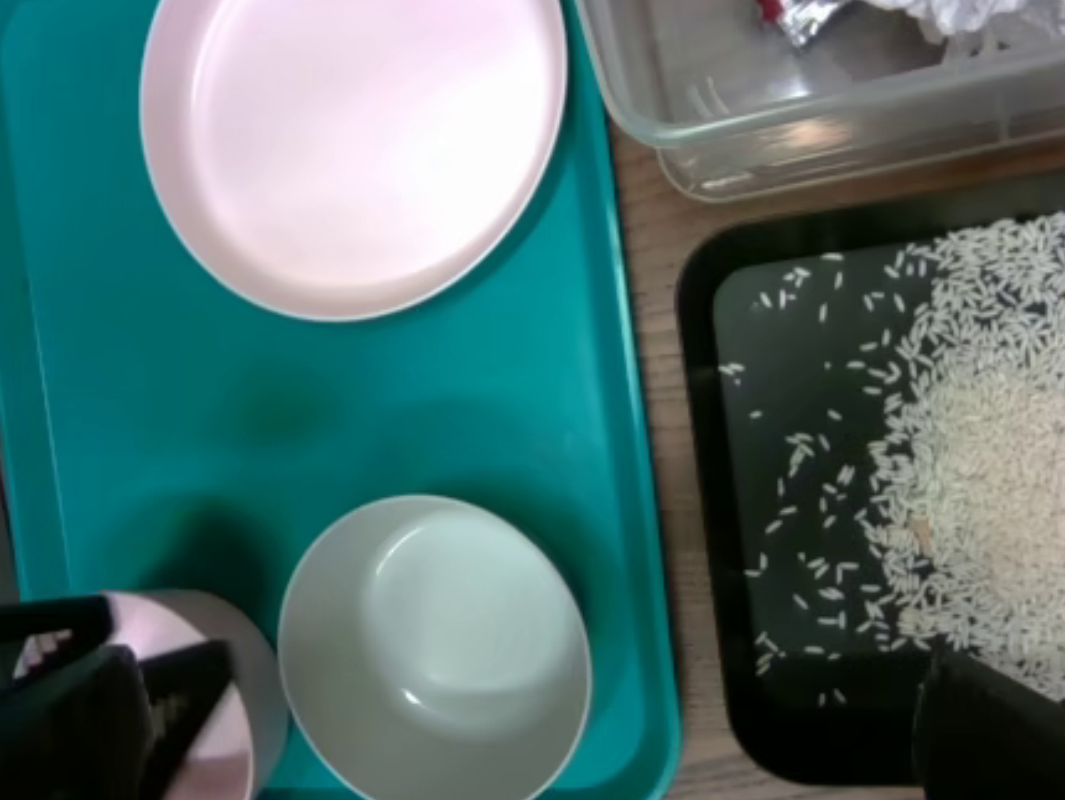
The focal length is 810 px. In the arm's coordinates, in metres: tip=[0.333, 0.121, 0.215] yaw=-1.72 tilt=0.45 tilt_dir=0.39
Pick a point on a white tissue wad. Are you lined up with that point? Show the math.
White tissue wad: pixel (984, 1)
Going straight down, the gripper lands at: (670, 465)
Error right in the image: about 0.089 m
Error up in the image: about 0.140 m
Image right, in the arm's axes = (cos(yaw), sin(yaw)) = (cos(-1.72), sin(-1.72)) = (-0.149, -0.989)
Image up, in the arm's axes = (-sin(yaw), cos(yaw)) = (0.989, -0.149)
Move = error right * image right + error up * image up = 0.089 * (-0.149, -0.989) + 0.140 * (0.989, -0.149) = (0.125, -0.109) m
Target = tip + move = (0.333, 0.121) + (0.125, -0.109) = (0.458, 0.012) m
Length of the move = sqrt(0.125^2 + (-0.109)^2) = 0.166 m
Lined up (within 0.02 m)? 0.166 >= 0.02, so no
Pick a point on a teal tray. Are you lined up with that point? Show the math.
Teal tray: pixel (214, 422)
Going straight down, the gripper lands at: (670, 465)
Error right in the image: about -0.205 m
Error up in the image: about 0.012 m
Image right, in the arm's axes = (cos(yaw), sin(yaw)) = (cos(-1.72), sin(-1.72)) = (-0.149, -0.989)
Image up, in the arm's axes = (-sin(yaw), cos(yaw)) = (0.989, -0.149)
Move = error right * image right + error up * image up = -0.205 * (-0.149, -0.989) + 0.012 * (0.989, -0.149) = (0.042, 0.201) m
Target = tip + move = (0.333, 0.121) + (0.042, 0.201) = (0.375, 0.322) m
Length of the move = sqrt(0.042^2 + 0.201^2) = 0.205 m
Lined up (within 0.02 m)? 0.205 >= 0.02, so no
